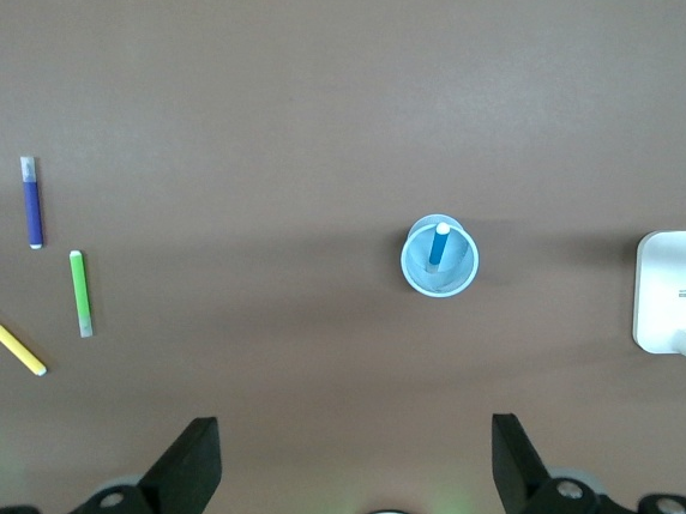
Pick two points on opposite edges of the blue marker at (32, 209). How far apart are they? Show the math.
Physical span: about 13.2 cm
Edge pixels: (27, 158), (37, 248)
Apparent span = sqrt((37 - 27)^2 + (248 - 158)^2) = 91 px
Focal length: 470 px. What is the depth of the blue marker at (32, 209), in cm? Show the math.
Distance = focal length * physical span / apparent span = 470 * 13.2 / 91 = 68.2 cm
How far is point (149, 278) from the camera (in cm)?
68.2
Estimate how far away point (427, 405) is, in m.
0.679
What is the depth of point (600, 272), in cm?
61.8
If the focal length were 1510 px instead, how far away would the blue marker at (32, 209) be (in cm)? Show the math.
Distance = focal length * physical span / apparent span = 1510 * 13.2 / 91 = 219.0 cm
